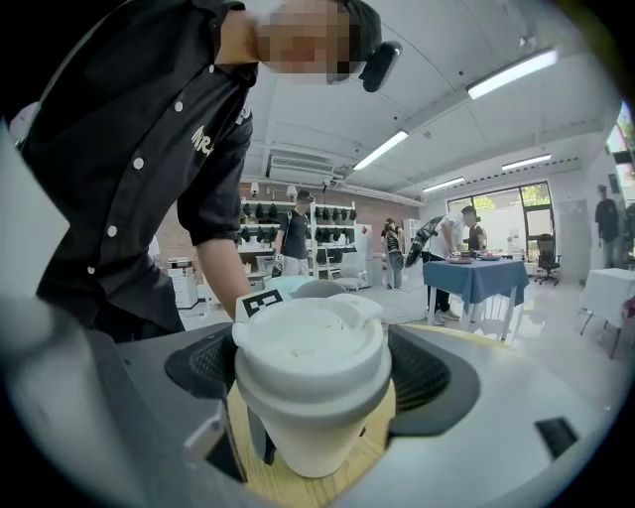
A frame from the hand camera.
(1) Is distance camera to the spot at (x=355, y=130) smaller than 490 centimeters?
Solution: yes
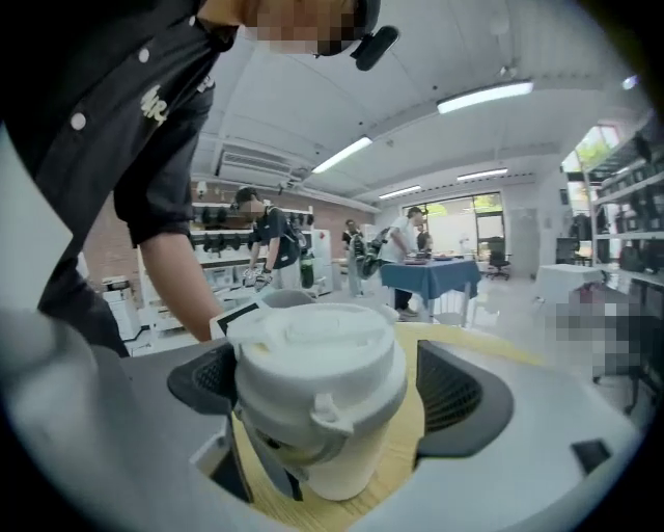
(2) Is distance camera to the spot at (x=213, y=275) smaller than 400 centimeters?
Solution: yes
